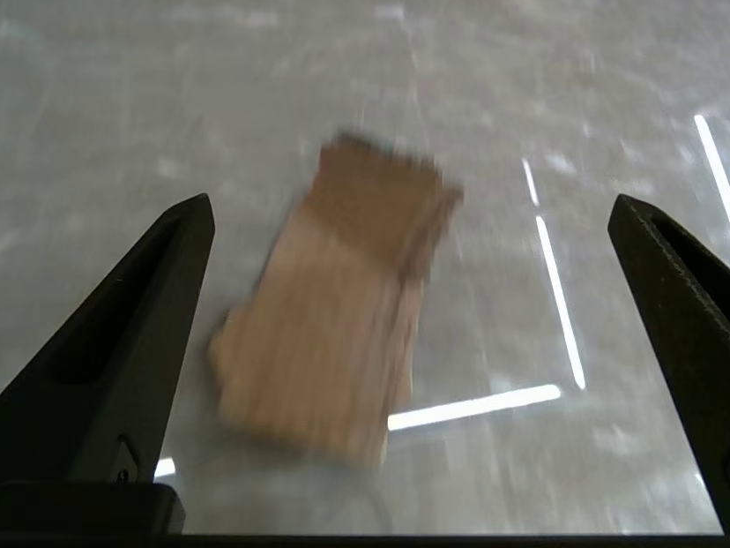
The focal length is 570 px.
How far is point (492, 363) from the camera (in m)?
0.226
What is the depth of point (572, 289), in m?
0.244
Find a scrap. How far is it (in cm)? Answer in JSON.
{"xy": [338, 309], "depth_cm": 21.7}
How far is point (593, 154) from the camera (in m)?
0.268
